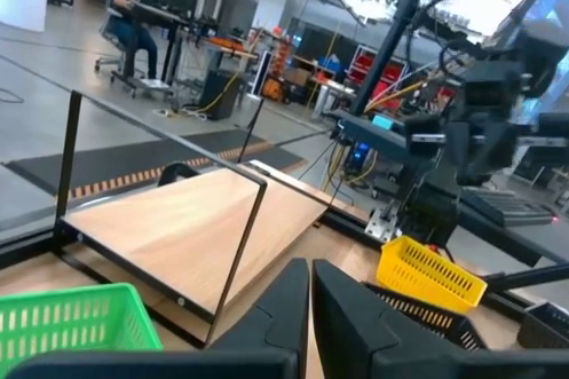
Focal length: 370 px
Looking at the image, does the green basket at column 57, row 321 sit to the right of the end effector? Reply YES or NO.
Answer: NO
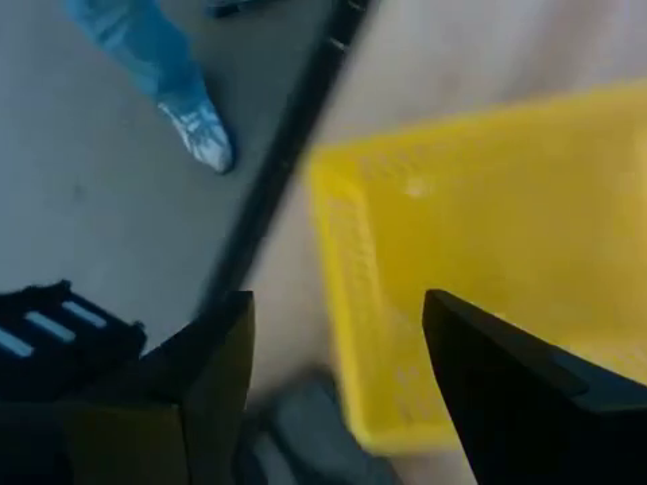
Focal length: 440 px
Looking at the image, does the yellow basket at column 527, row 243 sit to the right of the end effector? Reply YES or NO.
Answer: YES
